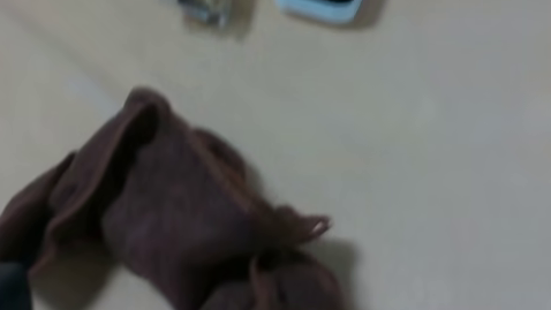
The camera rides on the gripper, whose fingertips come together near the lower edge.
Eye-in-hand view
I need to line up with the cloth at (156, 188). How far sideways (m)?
Measured left/right from the fingertips, the cloth at (156, 188) sits 0.059 m left.
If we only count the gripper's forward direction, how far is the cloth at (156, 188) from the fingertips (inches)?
The gripper's remaining advance to be level with the cloth at (156, 188) is 8.4 in.
